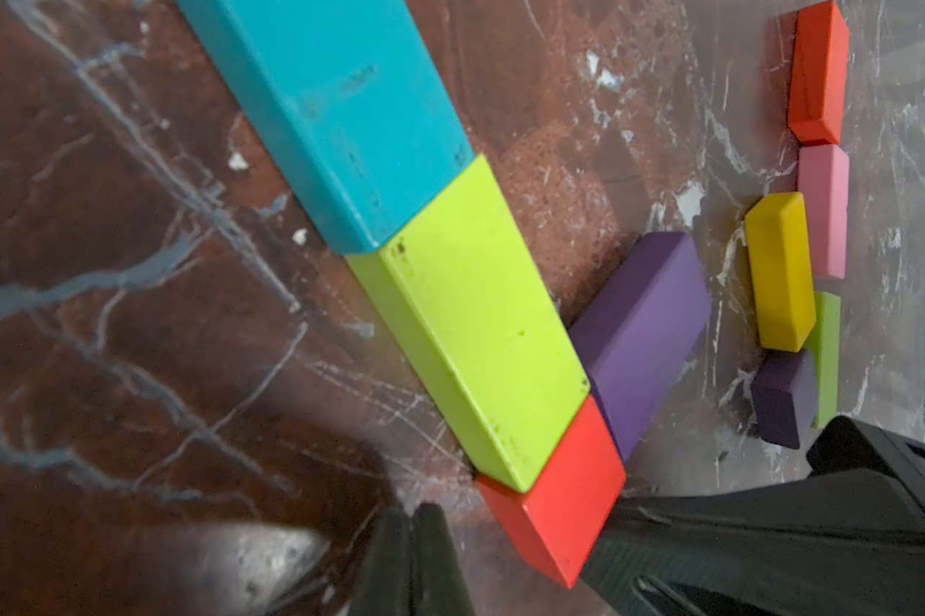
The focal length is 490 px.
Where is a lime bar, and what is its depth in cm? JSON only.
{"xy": [473, 318], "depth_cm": 9.1}
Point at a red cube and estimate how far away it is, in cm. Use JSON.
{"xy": [556, 514], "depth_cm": 10.7}
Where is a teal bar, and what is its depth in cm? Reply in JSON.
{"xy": [293, 14], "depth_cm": 7.0}
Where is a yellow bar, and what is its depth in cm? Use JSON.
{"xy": [779, 271], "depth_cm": 20.4}
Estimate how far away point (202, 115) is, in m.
0.08
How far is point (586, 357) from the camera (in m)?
0.12
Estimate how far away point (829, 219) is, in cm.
23.7
